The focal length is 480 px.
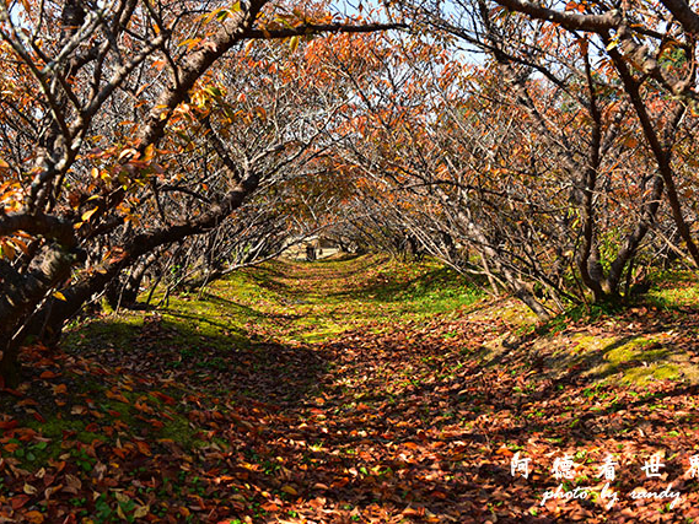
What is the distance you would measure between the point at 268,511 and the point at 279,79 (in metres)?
8.70

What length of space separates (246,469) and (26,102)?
19.2 ft

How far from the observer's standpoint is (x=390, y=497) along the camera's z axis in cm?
445

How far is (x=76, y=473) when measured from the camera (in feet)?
12.1

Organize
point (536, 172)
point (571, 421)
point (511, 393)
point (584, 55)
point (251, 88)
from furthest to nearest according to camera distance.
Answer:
point (251, 88) → point (536, 172) → point (511, 393) → point (571, 421) → point (584, 55)

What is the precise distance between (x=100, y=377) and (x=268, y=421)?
6.91 feet

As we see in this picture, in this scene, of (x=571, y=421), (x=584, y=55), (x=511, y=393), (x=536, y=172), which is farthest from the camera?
(x=536, y=172)

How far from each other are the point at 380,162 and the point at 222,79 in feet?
12.0

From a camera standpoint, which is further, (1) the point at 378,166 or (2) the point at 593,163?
(1) the point at 378,166

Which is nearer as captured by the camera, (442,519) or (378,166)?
(442,519)

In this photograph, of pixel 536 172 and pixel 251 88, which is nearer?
pixel 536 172

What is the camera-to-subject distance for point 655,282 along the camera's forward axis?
13302 millimetres

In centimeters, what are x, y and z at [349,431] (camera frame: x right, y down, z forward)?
(0, 219, 623)

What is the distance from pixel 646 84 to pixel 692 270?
7.77ft

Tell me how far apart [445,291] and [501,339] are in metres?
6.97

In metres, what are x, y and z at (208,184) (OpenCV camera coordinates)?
(-2.93, -1.60, 9.88)

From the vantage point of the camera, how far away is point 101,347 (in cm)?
830

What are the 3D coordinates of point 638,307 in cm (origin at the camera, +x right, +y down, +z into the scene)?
(474, 75, 805)

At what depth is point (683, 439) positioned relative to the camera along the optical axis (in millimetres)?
4499

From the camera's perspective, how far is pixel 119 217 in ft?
14.4

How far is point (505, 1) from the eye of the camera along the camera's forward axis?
11.0ft

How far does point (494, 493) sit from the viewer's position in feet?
14.6

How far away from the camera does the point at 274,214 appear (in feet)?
48.6
